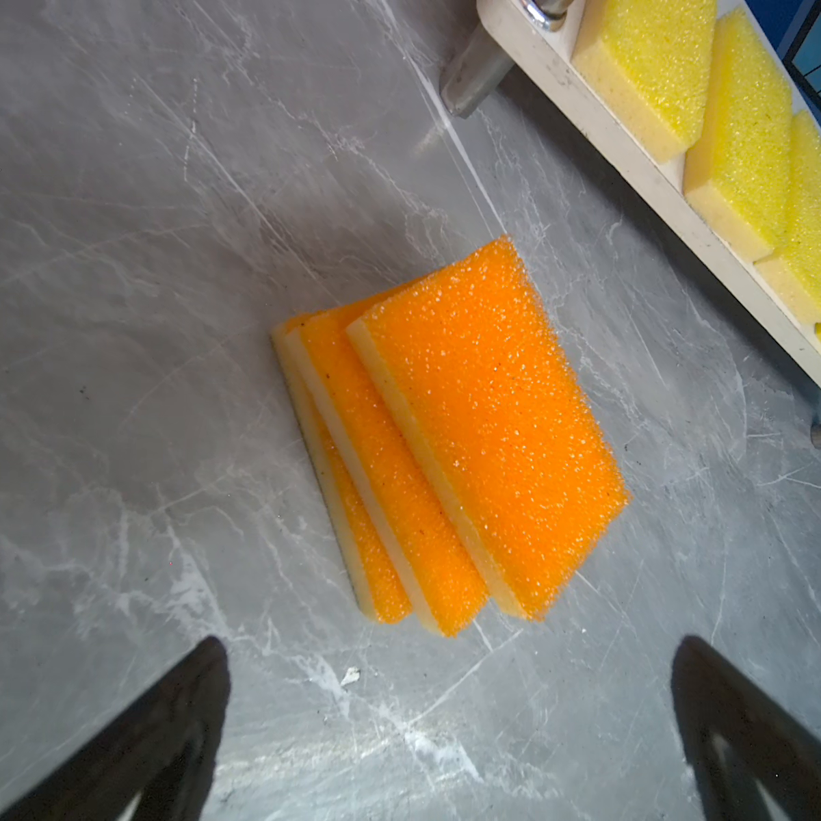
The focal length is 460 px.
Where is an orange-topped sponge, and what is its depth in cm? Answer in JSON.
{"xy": [458, 349], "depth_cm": 15.6}
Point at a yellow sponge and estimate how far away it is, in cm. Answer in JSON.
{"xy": [640, 58], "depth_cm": 20.2}
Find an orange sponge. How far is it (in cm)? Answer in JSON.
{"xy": [380, 594], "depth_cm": 17.6}
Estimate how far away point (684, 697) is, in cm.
9.2
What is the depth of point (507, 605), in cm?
16.7
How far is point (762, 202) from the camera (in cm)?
24.9
